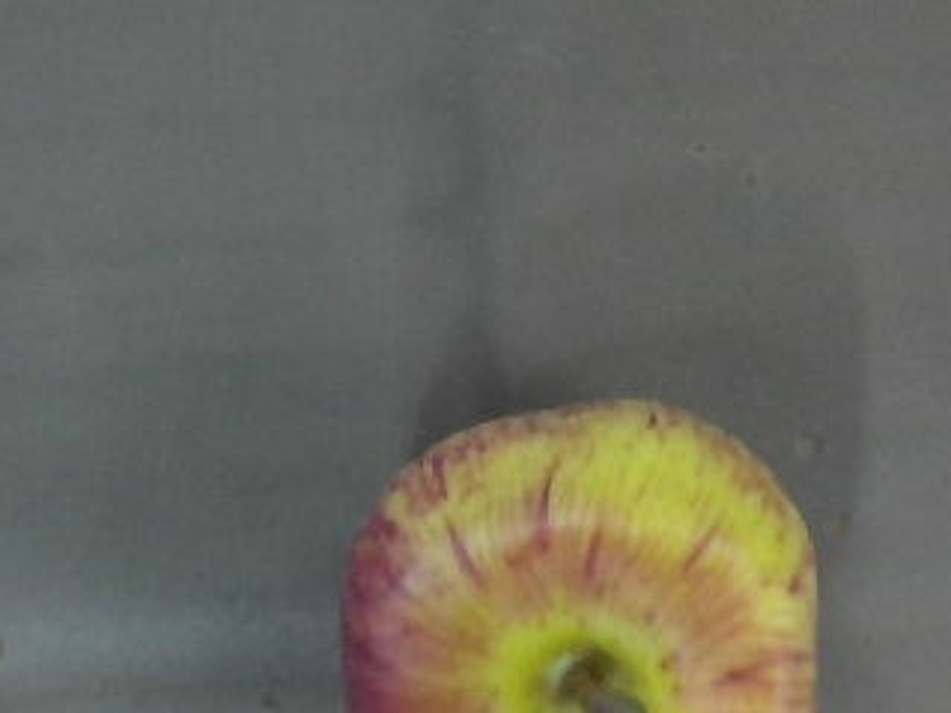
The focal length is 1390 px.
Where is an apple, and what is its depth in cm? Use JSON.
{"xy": [579, 589], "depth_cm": 16.6}
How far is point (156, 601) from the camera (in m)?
0.23
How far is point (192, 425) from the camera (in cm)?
22.6
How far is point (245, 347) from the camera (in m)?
0.23
